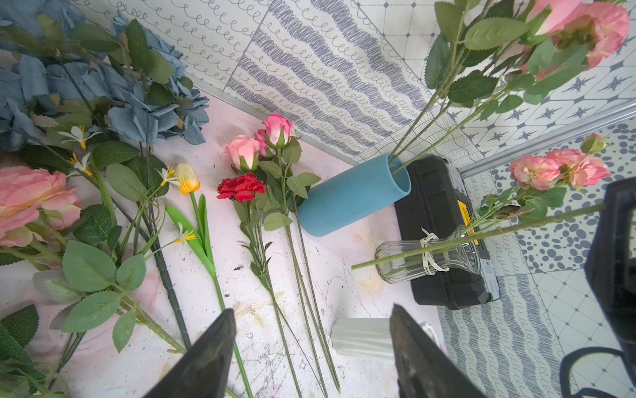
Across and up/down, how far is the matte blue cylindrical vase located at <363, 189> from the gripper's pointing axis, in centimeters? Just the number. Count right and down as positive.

8.0, 6.8

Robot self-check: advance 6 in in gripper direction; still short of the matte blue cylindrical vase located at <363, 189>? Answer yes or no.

yes

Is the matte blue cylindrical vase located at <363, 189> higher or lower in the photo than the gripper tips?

higher

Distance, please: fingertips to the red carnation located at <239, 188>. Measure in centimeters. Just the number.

27.2

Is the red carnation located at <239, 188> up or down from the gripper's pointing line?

down

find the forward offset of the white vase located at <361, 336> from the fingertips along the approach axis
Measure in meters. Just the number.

0.173

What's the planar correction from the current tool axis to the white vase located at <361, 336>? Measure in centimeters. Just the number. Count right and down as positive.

8.1, 28.6

